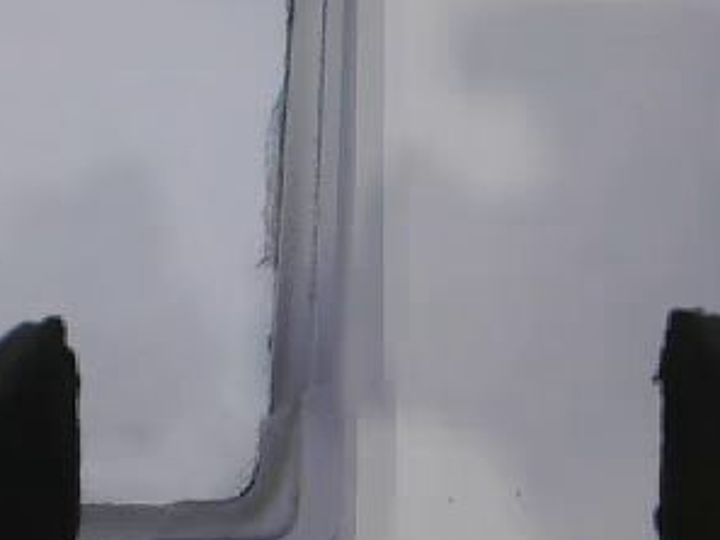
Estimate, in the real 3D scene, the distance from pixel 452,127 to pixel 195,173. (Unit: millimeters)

80

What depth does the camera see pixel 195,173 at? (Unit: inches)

13

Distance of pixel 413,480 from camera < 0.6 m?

Yes

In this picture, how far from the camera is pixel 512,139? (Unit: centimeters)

36

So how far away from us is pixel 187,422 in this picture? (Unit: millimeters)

309

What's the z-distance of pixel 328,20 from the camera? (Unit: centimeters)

37

